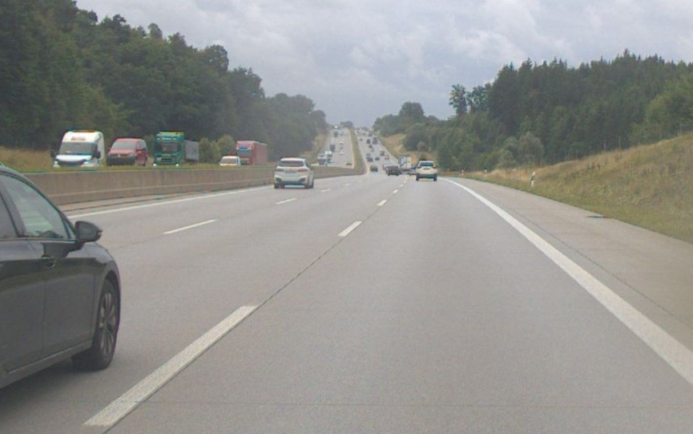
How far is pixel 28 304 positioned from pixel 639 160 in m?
67.5

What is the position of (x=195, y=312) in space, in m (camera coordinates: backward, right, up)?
(-13.13, -1.49, -0.90)

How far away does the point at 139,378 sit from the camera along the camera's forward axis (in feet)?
30.4

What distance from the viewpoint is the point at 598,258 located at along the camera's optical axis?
20222mm

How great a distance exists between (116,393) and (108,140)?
66080 millimetres

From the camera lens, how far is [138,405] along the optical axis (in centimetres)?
824

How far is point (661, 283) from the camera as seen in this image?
636 inches

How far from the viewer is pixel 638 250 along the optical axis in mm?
22156

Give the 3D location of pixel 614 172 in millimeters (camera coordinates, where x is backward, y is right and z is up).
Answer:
(-72743, 15247, 2352)

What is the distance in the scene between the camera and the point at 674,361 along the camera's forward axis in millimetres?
9879

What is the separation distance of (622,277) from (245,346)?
7708mm

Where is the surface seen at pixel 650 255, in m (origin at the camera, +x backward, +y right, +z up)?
(-21.07, 5.03, -0.62)

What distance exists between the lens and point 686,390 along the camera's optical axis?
8.67 metres

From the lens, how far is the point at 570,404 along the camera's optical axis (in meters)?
8.19

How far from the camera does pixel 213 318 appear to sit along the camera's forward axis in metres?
12.6

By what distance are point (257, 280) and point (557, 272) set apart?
424 cm

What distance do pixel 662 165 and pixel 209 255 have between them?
1865 inches
